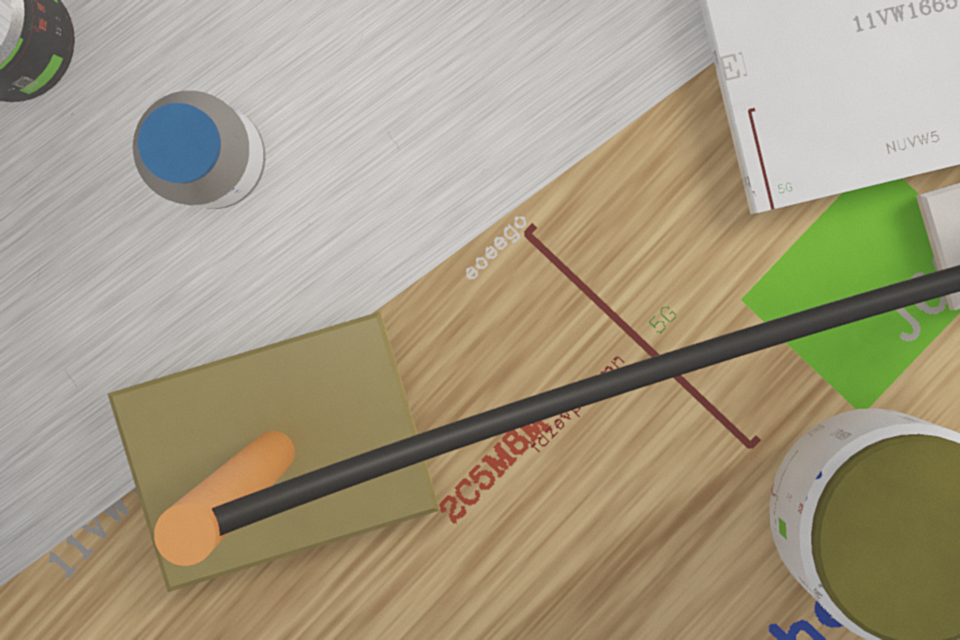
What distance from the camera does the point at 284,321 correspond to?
44.39 inches

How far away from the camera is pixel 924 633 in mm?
1000

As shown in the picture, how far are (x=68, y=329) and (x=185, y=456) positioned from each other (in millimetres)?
76

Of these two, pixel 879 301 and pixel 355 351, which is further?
pixel 355 351

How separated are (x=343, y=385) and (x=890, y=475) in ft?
0.799

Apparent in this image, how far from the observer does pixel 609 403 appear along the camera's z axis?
1.129m

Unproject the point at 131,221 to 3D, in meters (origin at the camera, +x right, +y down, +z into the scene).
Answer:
(-0.149, -0.042, 1.126)

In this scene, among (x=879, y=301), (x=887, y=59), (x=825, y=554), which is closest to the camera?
(x=879, y=301)

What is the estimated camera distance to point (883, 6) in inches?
43.54

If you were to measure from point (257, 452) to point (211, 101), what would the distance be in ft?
0.458

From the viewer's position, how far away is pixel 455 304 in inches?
44.42

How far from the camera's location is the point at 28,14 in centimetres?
100.4

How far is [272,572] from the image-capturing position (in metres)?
1.131

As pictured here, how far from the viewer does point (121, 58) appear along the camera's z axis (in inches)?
44.28

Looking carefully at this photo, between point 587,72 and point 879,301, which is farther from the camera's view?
point 587,72

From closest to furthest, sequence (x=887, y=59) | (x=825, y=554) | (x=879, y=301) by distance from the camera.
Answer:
(x=879, y=301) → (x=825, y=554) → (x=887, y=59)

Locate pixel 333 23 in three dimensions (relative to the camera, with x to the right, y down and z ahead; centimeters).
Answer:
(-6.2, -12.6, 112.5)

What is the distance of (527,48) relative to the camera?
44.29 inches

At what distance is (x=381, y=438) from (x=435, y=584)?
0.228 feet

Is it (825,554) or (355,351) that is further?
(355,351)

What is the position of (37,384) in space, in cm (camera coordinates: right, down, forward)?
(-18.9, 2.8, 112.8)

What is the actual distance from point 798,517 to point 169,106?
0.290 m

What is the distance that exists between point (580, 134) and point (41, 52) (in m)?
0.232
